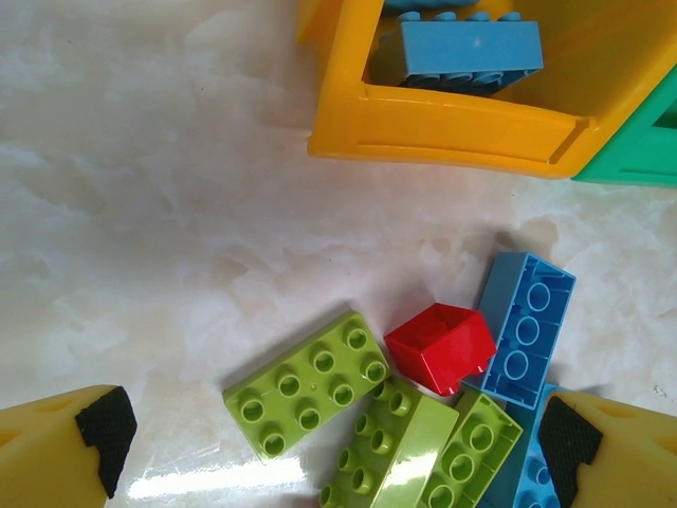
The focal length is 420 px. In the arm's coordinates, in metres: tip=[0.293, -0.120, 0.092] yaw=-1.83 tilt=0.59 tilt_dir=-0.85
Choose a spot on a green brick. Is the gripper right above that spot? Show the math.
Green brick: at (292, 396)
Where the gripper would land: (264, 346)
Error right in the image ≈ 0.008 m
Error up in the image ≈ -0.017 m
Image right, in the arm's axes = (cos(yaw), sin(yaw)) = (cos(-1.83), sin(-1.83)) = (-0.256, -0.967)
Image up, in the arm's axes = (-sin(yaw), cos(yaw)) = (0.967, -0.256)
Move = error right × image right + error up × image up = 0.008 × (-0.256, -0.967) + (-0.017) × (0.967, -0.256) = (-0.018, -0.003) m
Goal = tip + move = (0.293, -0.120) + (-0.018, -0.003) = (0.275, -0.123) m
Length of the move = √((-0.018)² + (-0.003)²) = 0.018 m
Lined up (within 0.02 m)? 0.018 < 0.02, so yes
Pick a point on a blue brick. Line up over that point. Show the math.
Blue brick: at (527, 291)
Where the gripper would land: (264, 346)
Error right in the image ≈ 0.112 m
Error up in the image ≈ 0.022 m
Image right, in the arm's axes = (cos(yaw), sin(yaw)) = (cos(-1.83), sin(-1.83)) = (-0.256, -0.967)
Image up, in the arm's axes = (-sin(yaw), cos(yaw)) = (0.967, -0.256)
Move = error right × image right + error up × image up = 0.112 × (-0.256, -0.967) + 0.022 × (0.967, -0.256) = (-0.007, -0.114) m
Goal = tip + move = (0.293, -0.120) + (-0.007, -0.114) = (0.286, -0.234) m
Length of the move = √((-0.007)² + (-0.114)²) = 0.114 m
Lined up to begin with (within 0.02 m)? 0.114 ≥ 0.02, so no
